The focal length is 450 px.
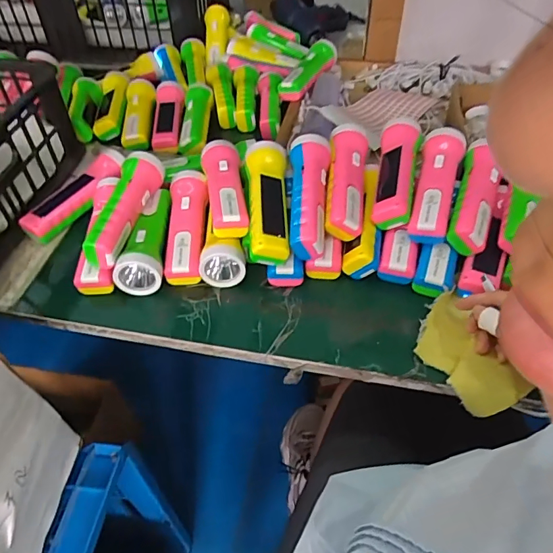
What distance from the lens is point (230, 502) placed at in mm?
1255

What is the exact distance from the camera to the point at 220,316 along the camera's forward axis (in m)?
0.503

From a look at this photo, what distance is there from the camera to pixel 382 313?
0.505m

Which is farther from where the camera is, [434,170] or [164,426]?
[164,426]

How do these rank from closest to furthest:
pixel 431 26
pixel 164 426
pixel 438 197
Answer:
pixel 438 197
pixel 431 26
pixel 164 426

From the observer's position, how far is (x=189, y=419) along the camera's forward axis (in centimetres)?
133.4

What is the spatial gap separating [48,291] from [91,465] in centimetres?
23.3

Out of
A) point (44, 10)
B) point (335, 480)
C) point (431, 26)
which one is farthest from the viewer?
point (44, 10)

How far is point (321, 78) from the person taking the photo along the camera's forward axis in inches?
31.82

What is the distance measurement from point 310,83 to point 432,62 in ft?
0.769

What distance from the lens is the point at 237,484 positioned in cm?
129.8

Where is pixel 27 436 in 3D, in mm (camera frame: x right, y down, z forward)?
(-259, 167, 466)

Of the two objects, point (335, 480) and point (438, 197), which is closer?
point (335, 480)

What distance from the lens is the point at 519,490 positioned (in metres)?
0.197

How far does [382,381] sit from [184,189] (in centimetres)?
33.8

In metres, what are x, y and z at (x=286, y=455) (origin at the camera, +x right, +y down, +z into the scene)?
(0.020, 0.382, 0.953)

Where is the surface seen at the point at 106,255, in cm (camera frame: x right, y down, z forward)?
(-18.7, -2.3, 49.4)

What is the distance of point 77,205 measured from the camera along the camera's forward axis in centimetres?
60.6

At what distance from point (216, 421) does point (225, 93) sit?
3.096 ft

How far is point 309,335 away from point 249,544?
0.859 meters

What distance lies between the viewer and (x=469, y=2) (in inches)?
29.79

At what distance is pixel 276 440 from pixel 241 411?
0.437ft

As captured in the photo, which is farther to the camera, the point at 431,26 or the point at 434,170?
the point at 431,26
